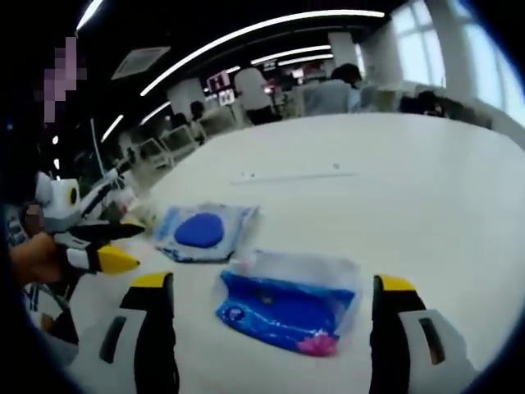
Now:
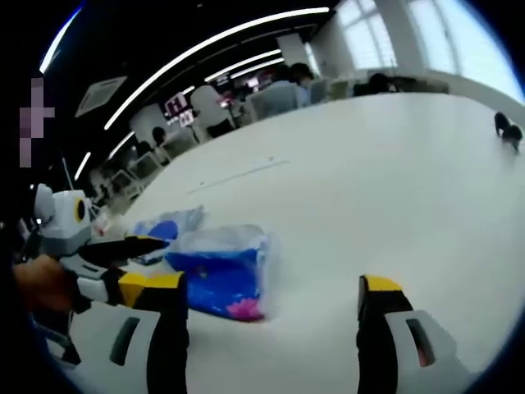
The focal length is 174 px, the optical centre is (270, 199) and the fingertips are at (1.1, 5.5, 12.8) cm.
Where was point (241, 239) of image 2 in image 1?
[331, 274]
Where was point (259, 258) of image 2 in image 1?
[350, 299]
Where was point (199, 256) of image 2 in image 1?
[272, 284]
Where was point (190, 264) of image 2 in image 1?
[253, 287]
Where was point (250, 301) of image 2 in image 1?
[326, 339]
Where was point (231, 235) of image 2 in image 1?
[318, 267]
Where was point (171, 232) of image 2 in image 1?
[215, 230]
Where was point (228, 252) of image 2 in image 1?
[312, 286]
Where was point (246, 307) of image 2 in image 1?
[321, 345]
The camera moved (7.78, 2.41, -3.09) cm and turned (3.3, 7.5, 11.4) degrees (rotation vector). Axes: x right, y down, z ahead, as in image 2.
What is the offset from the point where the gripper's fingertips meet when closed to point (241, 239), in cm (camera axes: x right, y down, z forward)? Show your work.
Match in image 1: (331, 274)
Lens distortion: too large to triangulate
Depth ≈ 17.4 cm
Right of the camera = (x - centre x) * depth / focal length = (241 - 270) * 17.4 / 174 = -2.9 cm
Down from the camera = (y - centre y) * depth / focal length = (239 - 199) * 17.4 / 174 = 4.0 cm
From the fingertips = (right, down, depth) - fingertips = (-2.9, 4.0, 17.4) - (1.1, 5.5, 12.8) = (-4.0, -1.5, 4.6) cm
Is that point where the fingertips would close? no
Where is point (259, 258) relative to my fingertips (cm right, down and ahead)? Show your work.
Match in image 1: (350, 299)
Lens distortion: too large to triangulate
Depth ≈ 15.3 cm
Right of the camera ≈ -1.0 cm
Down from the camera ≈ 5.4 cm
From the fingertips = (right, down, depth) - fingertips = (-1.0, 5.4, 15.3) - (1.1, 5.5, 12.8) = (-2.1, -0.1, 2.5) cm
Is that point where the fingertips would close? no
